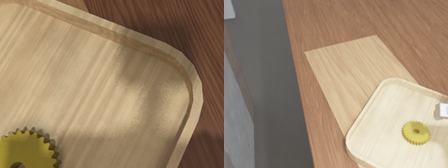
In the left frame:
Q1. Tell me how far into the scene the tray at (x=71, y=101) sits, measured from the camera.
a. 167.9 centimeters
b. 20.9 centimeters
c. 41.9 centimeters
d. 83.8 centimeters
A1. b

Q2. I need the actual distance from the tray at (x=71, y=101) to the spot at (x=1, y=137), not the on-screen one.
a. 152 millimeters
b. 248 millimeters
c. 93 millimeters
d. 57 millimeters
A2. d

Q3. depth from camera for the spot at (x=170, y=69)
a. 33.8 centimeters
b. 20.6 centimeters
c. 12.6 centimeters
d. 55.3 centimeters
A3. b

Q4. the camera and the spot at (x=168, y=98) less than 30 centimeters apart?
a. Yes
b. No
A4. a

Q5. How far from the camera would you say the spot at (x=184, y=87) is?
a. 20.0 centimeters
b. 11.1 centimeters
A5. a

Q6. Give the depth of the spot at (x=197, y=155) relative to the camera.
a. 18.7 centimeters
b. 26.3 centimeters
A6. a

